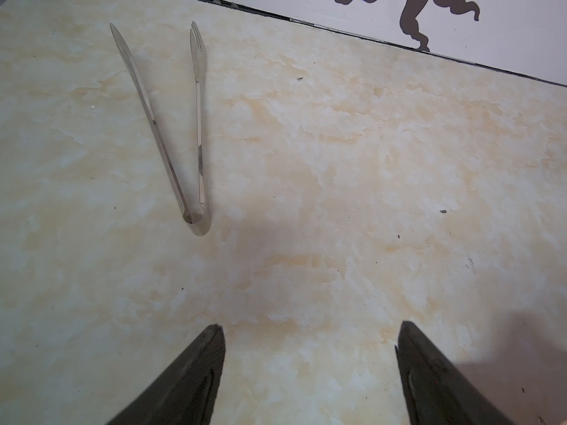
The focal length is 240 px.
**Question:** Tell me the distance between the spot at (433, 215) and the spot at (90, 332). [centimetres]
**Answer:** About 31.5 centimeters.

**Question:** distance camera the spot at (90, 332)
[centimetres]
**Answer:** About 18.5 centimeters.

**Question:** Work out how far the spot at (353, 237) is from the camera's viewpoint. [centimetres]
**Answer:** About 22.9 centimeters.

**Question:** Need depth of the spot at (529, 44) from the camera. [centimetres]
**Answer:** About 38.5 centimeters.

